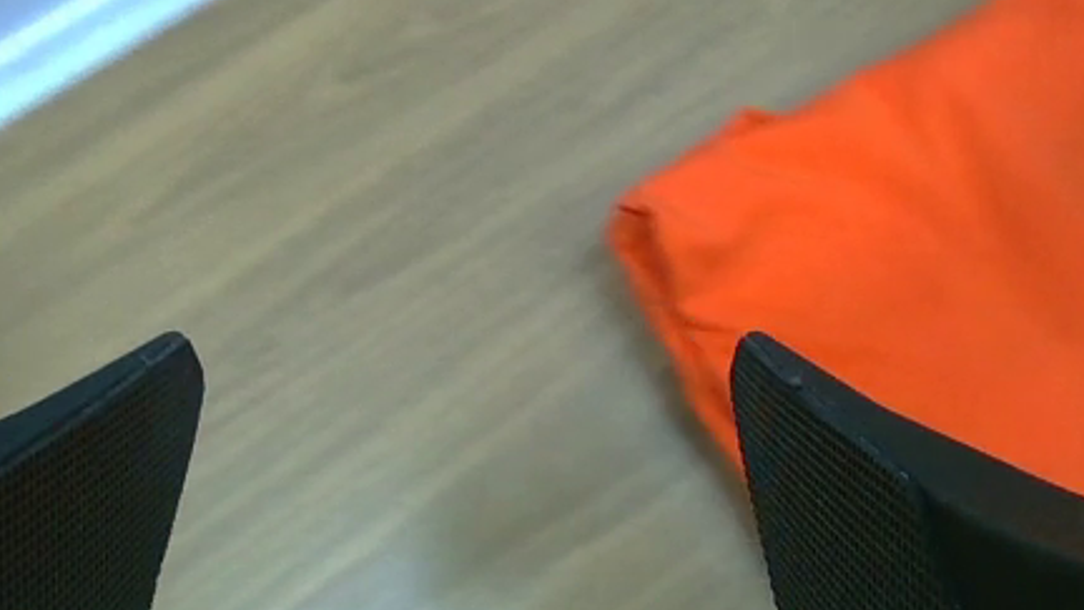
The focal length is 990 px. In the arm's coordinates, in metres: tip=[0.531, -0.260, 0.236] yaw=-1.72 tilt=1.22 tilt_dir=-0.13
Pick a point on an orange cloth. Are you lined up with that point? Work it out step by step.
Orange cloth: at (1027, 232)
Going straight down, the gripper lands at: (523, 484)
Offset right in the picture ~ 0.176 m
Offset up in the picture ~ 0.080 m
Picture right, in the arm's axes = (cos(yaw), sin(yaw)) = (cos(-1.72), sin(-1.72)) = (-0.149, -0.989)
Picture up, in the arm's axes = (-sin(yaw), cos(yaw)) = (0.989, -0.149)
Move = offset right * picture right + offset up * picture up = 0.176 * (-0.149, -0.989) + 0.080 * (0.989, -0.149) = (0.053, -0.186) m
New position = tip + move = (0.531, -0.260) + (0.053, -0.186) = (0.584, -0.446) m
Distance to move = sqrt(0.053**2 + (-0.186)**2) = 0.193 m
Lined up (within 0.02 m)? 0.193 >= 0.02, so no
